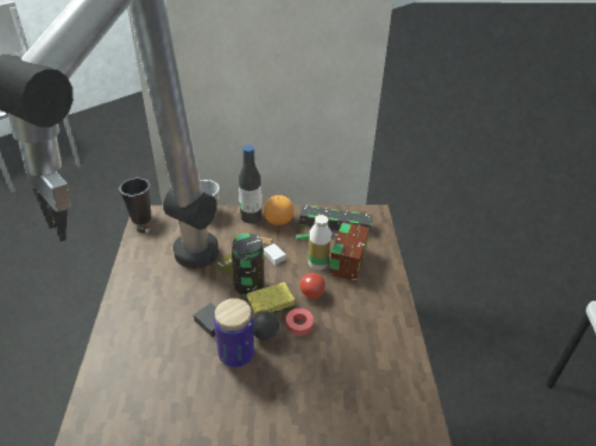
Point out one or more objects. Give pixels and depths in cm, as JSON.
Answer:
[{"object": "sponge", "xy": [271, 298], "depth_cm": 123.9}, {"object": "box", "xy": [334, 218], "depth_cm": 144.5}, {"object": "ball", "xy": [265, 325], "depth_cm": 114.3}]

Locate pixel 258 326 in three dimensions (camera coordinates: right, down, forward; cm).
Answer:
(-8.5, 22.2, 114.4)

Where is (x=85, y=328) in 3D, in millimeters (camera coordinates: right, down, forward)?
(-883, 437, 2208)

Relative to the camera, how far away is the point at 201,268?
1.344 meters

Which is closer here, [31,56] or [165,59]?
[31,56]

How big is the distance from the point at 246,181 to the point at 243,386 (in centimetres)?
53.0

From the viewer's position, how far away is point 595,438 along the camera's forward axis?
191.3cm

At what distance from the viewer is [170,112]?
1051 mm

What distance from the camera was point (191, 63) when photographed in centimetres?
161.0

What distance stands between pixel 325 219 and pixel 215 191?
1.226 feet

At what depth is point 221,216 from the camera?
1497 millimetres

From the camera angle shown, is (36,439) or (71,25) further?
(36,439)

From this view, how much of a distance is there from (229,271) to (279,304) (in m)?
0.182

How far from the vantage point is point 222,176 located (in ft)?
6.212

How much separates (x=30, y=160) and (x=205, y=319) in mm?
530

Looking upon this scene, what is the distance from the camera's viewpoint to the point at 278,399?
42.37 inches

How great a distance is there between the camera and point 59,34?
30.55 inches
